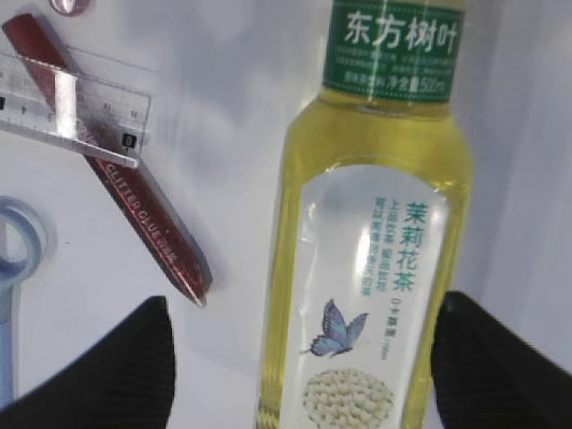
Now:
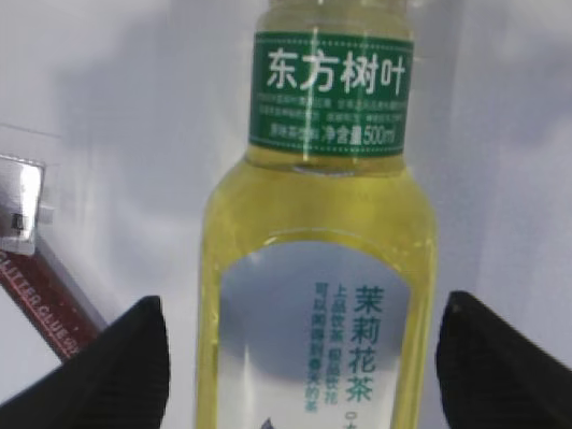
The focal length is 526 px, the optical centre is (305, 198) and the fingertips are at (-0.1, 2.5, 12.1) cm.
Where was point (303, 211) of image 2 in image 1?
[366, 142]
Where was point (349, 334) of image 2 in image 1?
[399, 239]
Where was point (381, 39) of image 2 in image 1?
[439, 8]
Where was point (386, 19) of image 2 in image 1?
out of view
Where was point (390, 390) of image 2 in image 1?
[427, 285]
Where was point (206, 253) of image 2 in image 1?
[287, 171]
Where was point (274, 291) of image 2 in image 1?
[342, 202]
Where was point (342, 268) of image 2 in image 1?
[396, 187]
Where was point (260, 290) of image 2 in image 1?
[331, 200]
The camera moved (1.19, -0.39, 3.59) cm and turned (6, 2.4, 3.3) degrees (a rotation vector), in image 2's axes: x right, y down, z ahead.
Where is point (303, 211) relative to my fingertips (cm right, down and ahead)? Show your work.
Same point in image 1: (366, 142)
Lens distortion: small
Without the rotation = (366, 142) rotated by (-6, -2.4, -3.3) degrees = (342, 195)
Shift in x = 342 − 303 = 39 px
Pixels from centre = 342 − 305 = 37 px
Depth = (focal length × move right − pixels from centre × move ahead) / shift = (526 × 1.19 − 37 × 3.59) / 39 = (625.94 − 132.83) / 39 = 493.11 / 39 = 12.6 cm
Right of the camera = (x − centre x) × depth / focal length = (303 − 305) × 12.6 / 526 = 0.0 cm
Down from the camera = (y − centre y) × depth / focal length = (211 − 198) × 12.6 / 526 = 0.3 cm
Offset = (right, down, depth) − fingertips = (0.0, 0.3, 12.6) − (-0.1, 2.5, 12.1) = (0.1, -2.2, 0.5) cm
Between the fingers? no
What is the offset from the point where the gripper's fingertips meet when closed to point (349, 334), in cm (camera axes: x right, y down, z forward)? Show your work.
Same point in image 1: (399, 239)
Lens distortion: small
Without the rotation = (399, 239) rotated by (-6, -2.4, -3.3) degrees = (381, 290)
Shift in y = 290 − 334 = -44 px
Pixels from centre = 290 − 198 = 92 px
Depth = (focal length × move down − pixels from centre × move ahead) / shift = (526 × (-0.39) − 92 × 3.59) / (-44) = (-205.14 − 330.28) / (-44) = -535.42 / (-44) = 12.2 cm
Right of the camera = (x − centre x) × depth / focal length = (349 − 305) × 12.2 / 526 = 1.0 cm
Down from the camera = (y − centre y) × depth / focal length = (334 − 198) × 12.2 / 526 = 3.2 cm
Offset = (right, down, depth) − fingertips = (1.0, 3.2, 12.2) − (-0.1, 2.5, 12.1) = (1.1, 0.7, 0.1) cm
Between the fingers? yes
